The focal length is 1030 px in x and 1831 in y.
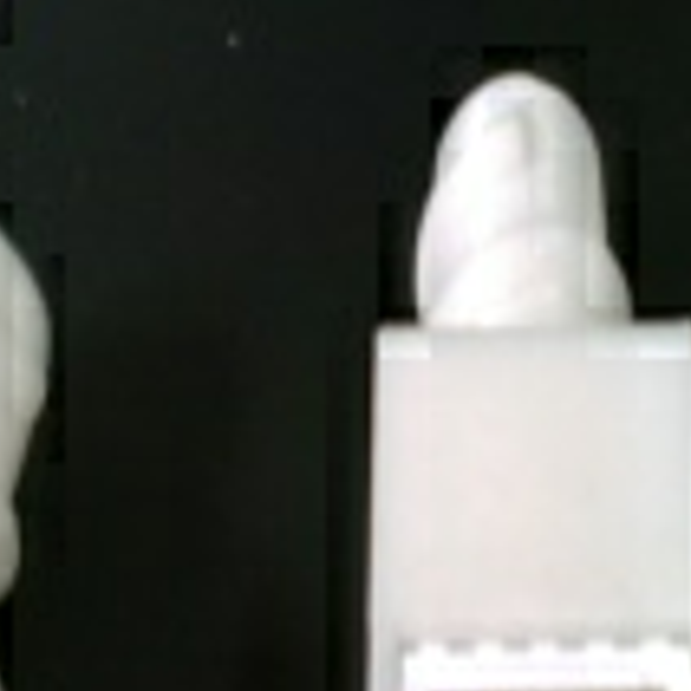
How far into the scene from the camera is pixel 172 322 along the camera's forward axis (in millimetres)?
137

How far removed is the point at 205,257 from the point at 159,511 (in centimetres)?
2.3

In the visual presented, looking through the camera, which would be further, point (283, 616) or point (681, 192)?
point (681, 192)

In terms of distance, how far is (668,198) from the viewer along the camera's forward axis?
140 mm

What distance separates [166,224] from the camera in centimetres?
14.3

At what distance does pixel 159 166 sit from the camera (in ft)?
0.48

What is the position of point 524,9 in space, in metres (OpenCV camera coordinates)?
(0.027, -0.029, 0.155)

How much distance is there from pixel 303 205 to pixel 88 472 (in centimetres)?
3.5

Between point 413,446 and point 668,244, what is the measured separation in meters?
0.07

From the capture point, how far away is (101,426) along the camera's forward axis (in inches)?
5.19

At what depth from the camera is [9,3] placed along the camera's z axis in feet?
0.53

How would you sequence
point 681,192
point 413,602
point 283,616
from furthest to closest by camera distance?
point 681,192 → point 283,616 → point 413,602

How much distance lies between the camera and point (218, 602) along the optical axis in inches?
4.78

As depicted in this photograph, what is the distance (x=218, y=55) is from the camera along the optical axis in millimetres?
155

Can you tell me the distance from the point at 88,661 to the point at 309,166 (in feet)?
0.16

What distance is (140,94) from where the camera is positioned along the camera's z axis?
153 millimetres

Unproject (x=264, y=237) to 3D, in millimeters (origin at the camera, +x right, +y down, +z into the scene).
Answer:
(-11, -8, 141)

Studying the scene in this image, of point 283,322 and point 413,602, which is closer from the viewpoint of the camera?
point 413,602

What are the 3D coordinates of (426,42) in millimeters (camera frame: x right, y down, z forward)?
(12, -25, 154)

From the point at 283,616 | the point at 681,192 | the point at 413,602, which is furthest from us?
the point at 681,192

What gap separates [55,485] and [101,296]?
0.056 feet

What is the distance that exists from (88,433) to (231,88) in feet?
0.12
